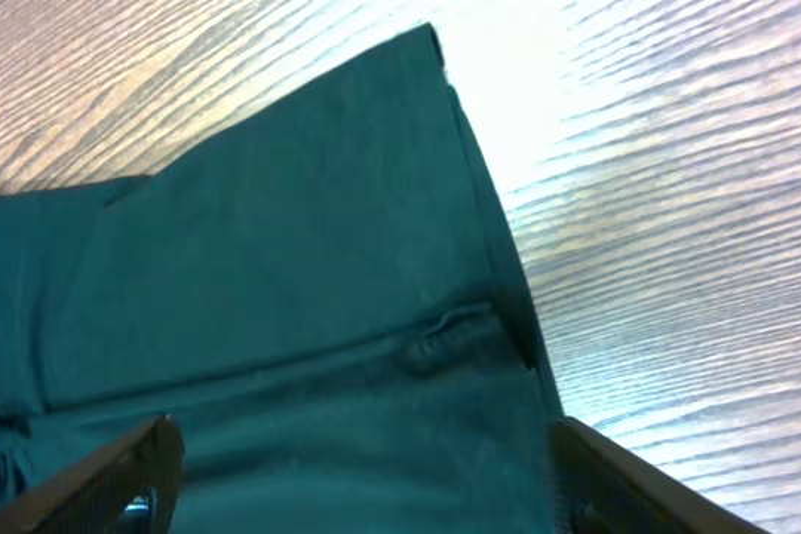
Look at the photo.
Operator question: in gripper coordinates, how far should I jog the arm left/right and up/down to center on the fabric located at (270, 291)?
5.8 cm to the left, 7.0 cm down
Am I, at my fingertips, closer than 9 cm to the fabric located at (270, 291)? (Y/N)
N
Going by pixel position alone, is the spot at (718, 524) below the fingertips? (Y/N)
Y
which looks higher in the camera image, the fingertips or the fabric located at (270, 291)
the fabric located at (270, 291)
